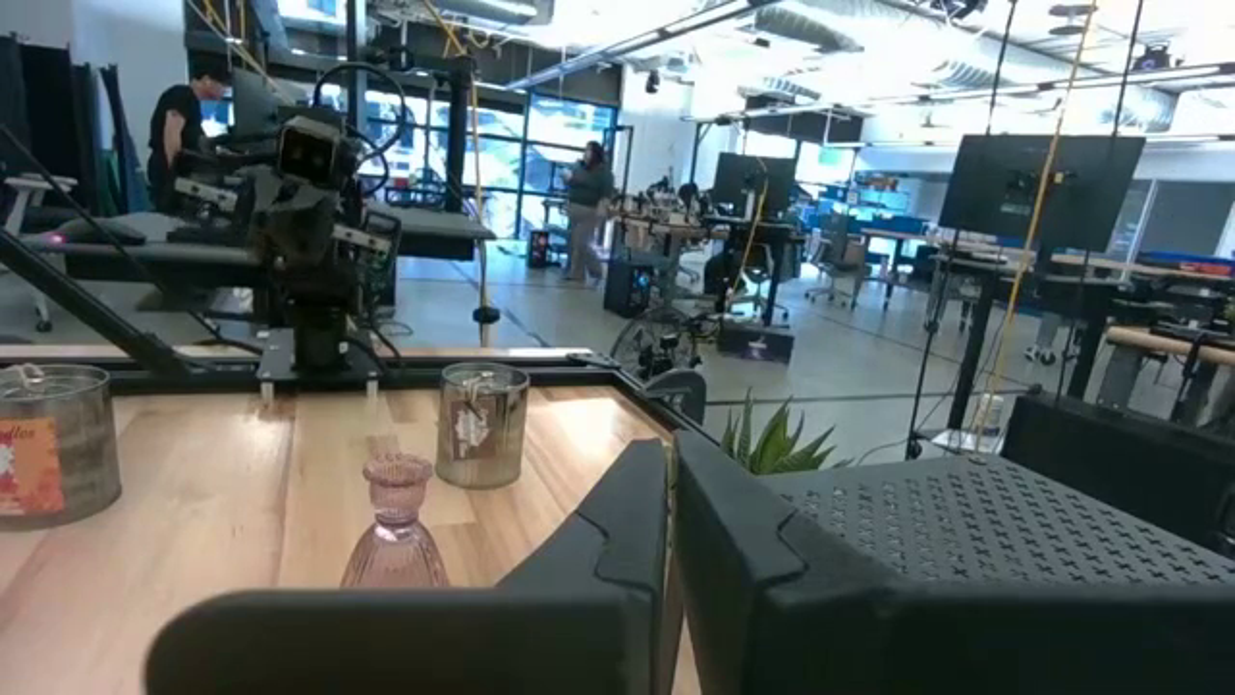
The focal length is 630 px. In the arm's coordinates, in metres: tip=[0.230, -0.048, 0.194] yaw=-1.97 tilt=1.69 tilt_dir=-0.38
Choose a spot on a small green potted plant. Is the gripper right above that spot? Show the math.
Small green potted plant: at (768, 454)
Spot straight below the gripper: below the picture
Offset right in the picture ≈ 0.107 m
Offset up in the picture ≈ 0.288 m
Picture right, in the arm's axes = (cos(yaw), sin(yaw)) = (cos(-1.97), sin(-1.97)) = (-0.389, -0.921)
Picture up, in the arm's axes = (-sin(yaw), cos(yaw)) = (0.921, -0.389)
Move = offset right × picture right + offset up × picture up = 0.107 × (-0.389, -0.921) + 0.288 × (0.921, -0.389) = (0.224, -0.211) m
Goal = tip + move = (0.230, -0.048) + (0.224, -0.211) = (0.454, -0.259) m
Length of the move = √(0.224² + (-0.211)²) = 0.308 m
Lined up (within 0.02 m)? 0.308 ≥ 0.02, so no
